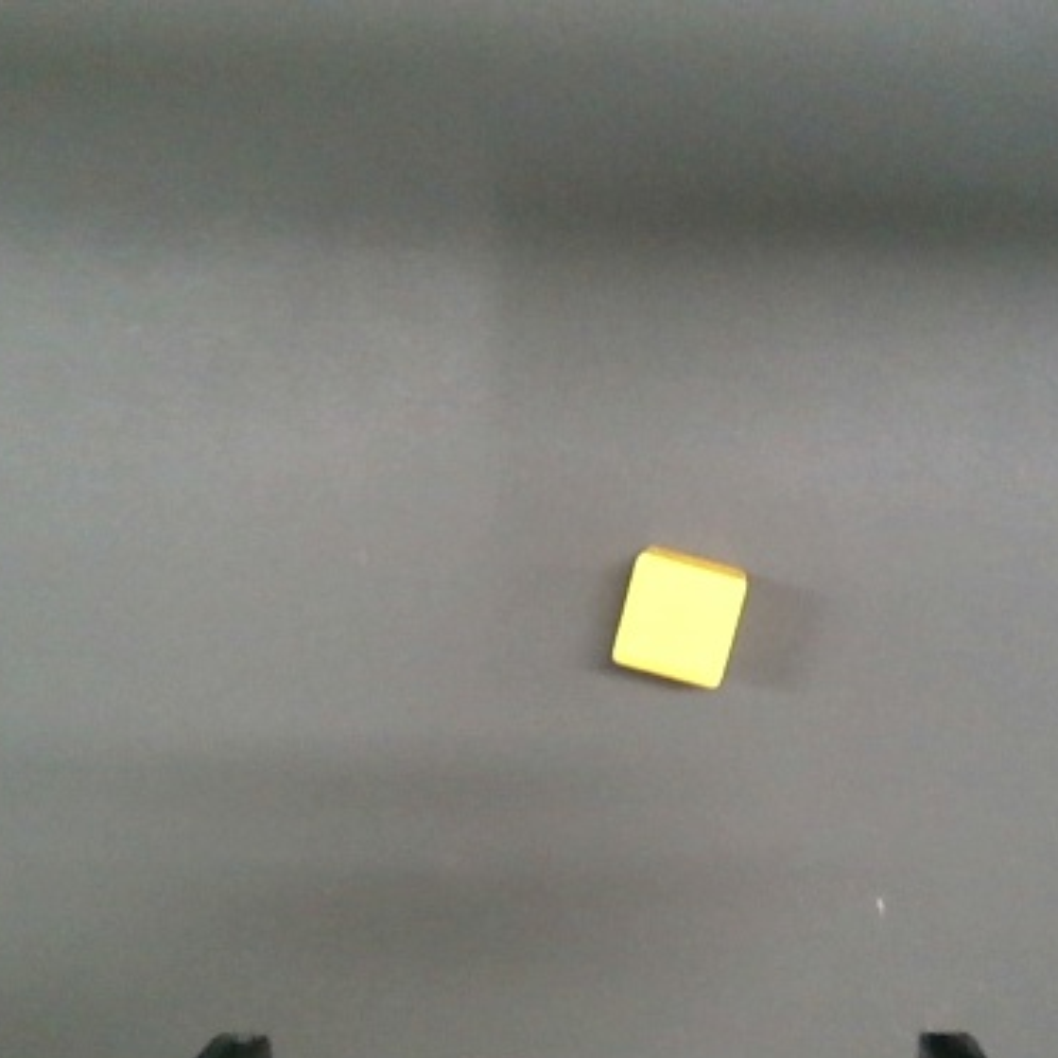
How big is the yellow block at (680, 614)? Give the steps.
Actual span ≈ 5.5 cm
Opposite edges: (665, 675), (695, 560)
Span in pixels = sqrt((695 - 665)^2 + (675 - 560)^2) = 119 px
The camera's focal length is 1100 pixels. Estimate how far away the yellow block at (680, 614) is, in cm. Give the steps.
Depth = focal length * actual span / span in pixels = 1100 * 5.5 / 119 = 50.8 cm
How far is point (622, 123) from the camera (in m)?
0.498
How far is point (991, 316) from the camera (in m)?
0.501
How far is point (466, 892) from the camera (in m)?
0.562
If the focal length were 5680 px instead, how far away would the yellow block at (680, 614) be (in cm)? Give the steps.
Depth = focal length * actual span / span in pixels = 5680 * 5.5 / 119 = 262.5 cm
